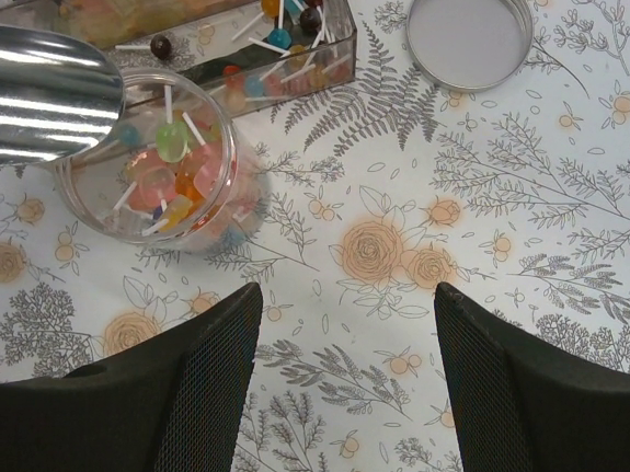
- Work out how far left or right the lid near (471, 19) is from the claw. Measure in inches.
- The lateral shift required before the jaws line up with the lid near (471, 19) is 3.4 in to the right.
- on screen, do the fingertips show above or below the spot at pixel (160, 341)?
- The fingertips appear above the spot at pixel (160, 341) in the picture.
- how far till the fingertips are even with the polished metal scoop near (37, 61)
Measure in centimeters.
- Moving straight along its axis, the tool tip reaches the level of the polished metal scoop near (37, 61) after 5.5 cm.
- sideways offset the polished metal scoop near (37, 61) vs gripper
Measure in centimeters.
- The arm's lateral step to align the jaws with the polished metal scoop near (37, 61) is 10.4 cm to the left.
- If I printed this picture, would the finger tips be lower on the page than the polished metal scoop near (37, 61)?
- Yes.
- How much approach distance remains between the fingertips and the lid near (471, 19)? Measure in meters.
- The fingertips would draw level with the lid near (471, 19) after a forward move of 0.231 m.
